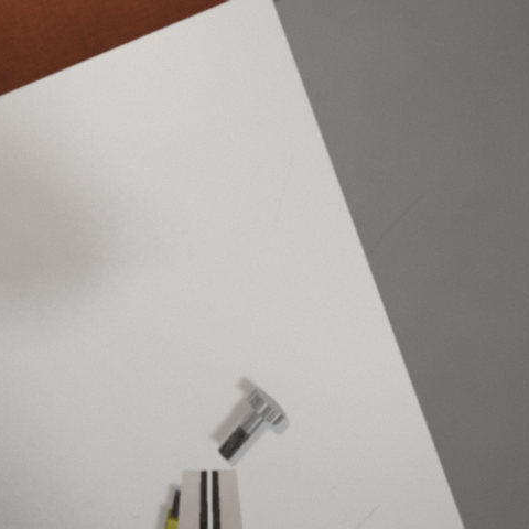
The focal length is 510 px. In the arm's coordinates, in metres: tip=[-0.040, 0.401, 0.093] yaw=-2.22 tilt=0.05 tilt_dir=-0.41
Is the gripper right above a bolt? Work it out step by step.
Bolt: at (252, 421)
Spot straight below the gripper: (210, 351)
Gap right in the picture ≈ 0.019 m
Gap up in the picture ≈ -0.030 m
Picture right, in the arm's axes = (cos(yaw), sin(yaw)) = (cos(-2.22), sin(-2.22)) = (-0.605, -0.797)
Picture up, in the arm's axes = (-sin(yaw), cos(yaw)) = (0.797, -0.605)
Move = gap right × picture right + gap up × picture up = 0.019 × (-0.605, -0.797) + (-0.030) × (0.797, -0.605) = (-0.035, 0.003) m
New position = tip + move = (-0.040, 0.401) + (-0.035, 0.003) = (-0.075, 0.404) m
Length of the move = √((-0.035)² + 0.003²) = 0.035 m
Lined up (within 0.02 m)? 0.035 ≥ 0.02, so no
